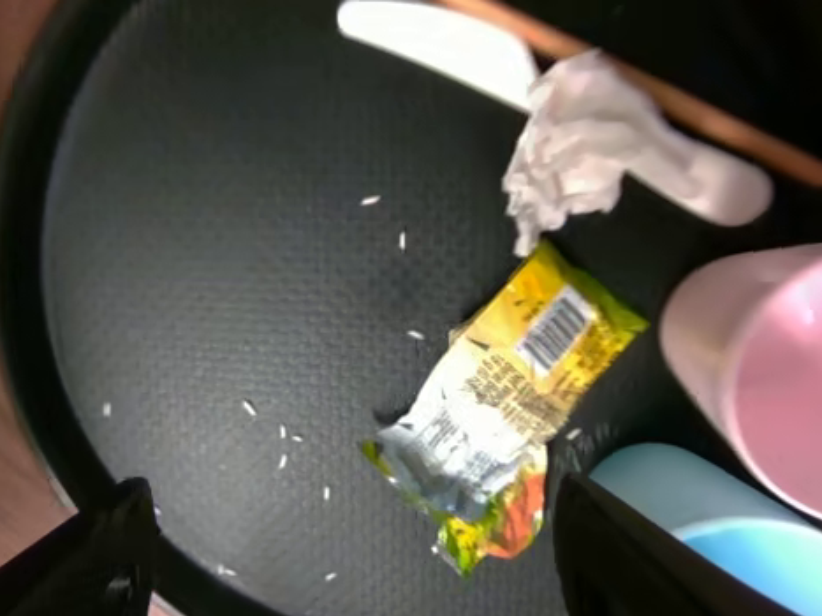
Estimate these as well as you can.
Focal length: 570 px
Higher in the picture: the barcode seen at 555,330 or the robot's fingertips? The barcode seen at 555,330
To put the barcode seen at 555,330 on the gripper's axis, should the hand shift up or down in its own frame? Down
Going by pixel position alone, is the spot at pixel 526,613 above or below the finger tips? Below
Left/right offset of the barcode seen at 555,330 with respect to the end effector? Right 0.074 meters
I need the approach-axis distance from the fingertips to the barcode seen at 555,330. 0.120 meters
